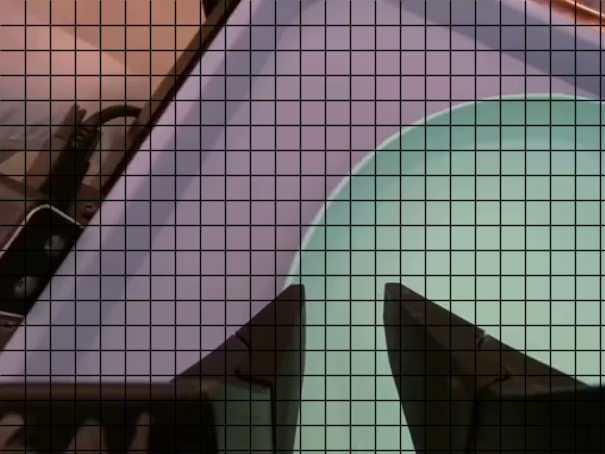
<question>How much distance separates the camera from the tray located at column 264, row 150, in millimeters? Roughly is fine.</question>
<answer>202 mm.</answer>
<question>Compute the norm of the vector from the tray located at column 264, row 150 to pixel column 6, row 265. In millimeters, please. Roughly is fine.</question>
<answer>116 mm.</answer>
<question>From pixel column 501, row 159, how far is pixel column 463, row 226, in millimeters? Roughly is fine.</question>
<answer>36 mm.</answer>
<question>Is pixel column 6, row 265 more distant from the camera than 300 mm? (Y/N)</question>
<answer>N.</answer>
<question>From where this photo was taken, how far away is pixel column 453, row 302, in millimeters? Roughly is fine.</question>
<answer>181 mm.</answer>
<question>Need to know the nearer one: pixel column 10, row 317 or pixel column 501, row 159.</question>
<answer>Pixel column 10, row 317.</answer>
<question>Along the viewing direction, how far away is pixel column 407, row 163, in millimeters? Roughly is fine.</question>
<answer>178 mm.</answer>
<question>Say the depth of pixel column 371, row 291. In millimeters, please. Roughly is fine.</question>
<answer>175 mm.</answer>
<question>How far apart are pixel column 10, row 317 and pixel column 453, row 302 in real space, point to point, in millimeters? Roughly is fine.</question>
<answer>178 mm.</answer>
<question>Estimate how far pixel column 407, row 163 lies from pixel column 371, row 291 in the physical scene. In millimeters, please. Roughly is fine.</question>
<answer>58 mm.</answer>
